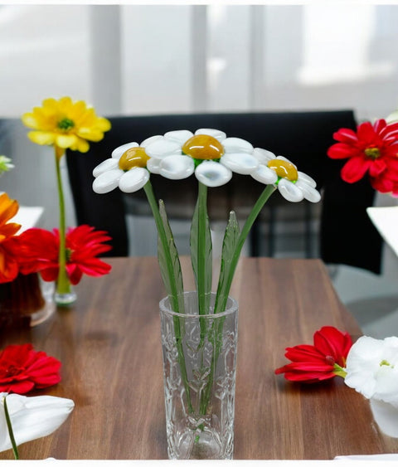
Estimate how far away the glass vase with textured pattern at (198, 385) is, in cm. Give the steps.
Endpoints: (195, 291), (195, 459)
True span ≈ 17.6 cm
Apparent span = 459 - 291 = 168 px
Focal length ≈ 680 px
Distance from the camera = focal length · true span / apparent span = 680 · 17.6 / 168 = 71.2 cm
